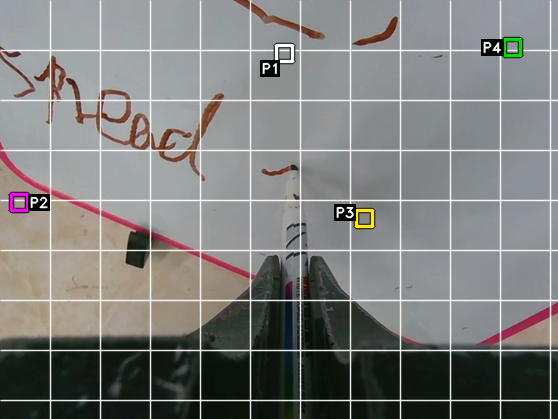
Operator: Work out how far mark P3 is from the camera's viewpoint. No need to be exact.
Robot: About 19 cm
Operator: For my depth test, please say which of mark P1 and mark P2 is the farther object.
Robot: Mark P2
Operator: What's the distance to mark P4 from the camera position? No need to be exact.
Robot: About 12 cm
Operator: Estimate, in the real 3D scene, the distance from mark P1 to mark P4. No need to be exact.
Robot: About 8 cm
